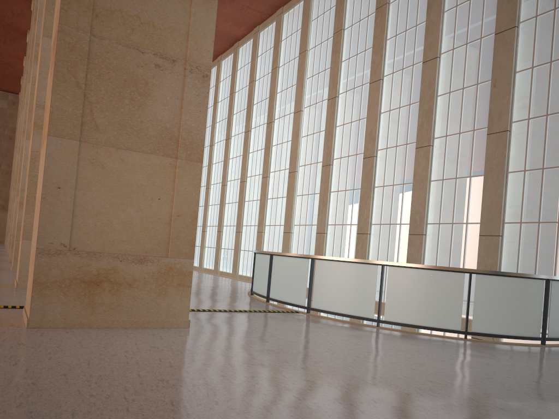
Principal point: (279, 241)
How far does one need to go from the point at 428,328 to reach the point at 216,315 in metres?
5.40

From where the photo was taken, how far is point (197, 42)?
1021 centimetres

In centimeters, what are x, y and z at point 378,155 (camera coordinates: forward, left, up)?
(2170, -443, 386)

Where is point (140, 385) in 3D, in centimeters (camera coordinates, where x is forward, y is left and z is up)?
(584, 169, -175)

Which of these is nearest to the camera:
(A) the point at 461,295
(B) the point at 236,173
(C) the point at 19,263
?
(A) the point at 461,295

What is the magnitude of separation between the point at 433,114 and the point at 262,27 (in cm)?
1852

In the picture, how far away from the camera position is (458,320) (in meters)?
12.1

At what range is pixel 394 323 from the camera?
12600 mm

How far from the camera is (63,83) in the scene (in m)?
8.93

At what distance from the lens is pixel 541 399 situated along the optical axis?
22.5 ft

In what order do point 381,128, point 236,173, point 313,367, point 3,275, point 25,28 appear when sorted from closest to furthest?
1. point 313,367
2. point 3,275
3. point 381,128
4. point 236,173
5. point 25,28

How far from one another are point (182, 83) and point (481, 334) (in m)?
9.16

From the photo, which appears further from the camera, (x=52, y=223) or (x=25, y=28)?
(x=25, y=28)

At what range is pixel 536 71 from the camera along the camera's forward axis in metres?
15.4

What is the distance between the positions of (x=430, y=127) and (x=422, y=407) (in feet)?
49.5

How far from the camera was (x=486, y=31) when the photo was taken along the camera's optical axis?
17.3 m

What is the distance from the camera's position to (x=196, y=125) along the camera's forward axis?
33.6ft

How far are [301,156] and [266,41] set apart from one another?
10.4m

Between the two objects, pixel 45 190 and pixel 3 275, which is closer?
pixel 45 190

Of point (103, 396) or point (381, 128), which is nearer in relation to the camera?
point (103, 396)

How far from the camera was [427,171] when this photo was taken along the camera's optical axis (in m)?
18.9

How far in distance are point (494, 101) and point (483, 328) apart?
8.62 meters

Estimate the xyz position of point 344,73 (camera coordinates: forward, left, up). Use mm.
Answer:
(24458, -3303, 8472)
